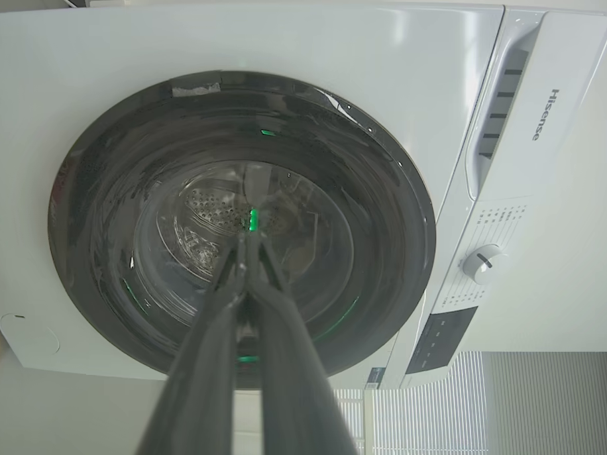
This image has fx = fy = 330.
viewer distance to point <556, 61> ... 14.4 inches
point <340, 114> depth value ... 13.2 inches
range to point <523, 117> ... 15.7 inches
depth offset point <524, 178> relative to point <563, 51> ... 3.2 inches
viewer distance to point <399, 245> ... 17.0 inches
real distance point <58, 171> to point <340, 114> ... 13.1 inches
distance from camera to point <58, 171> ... 13.7 inches
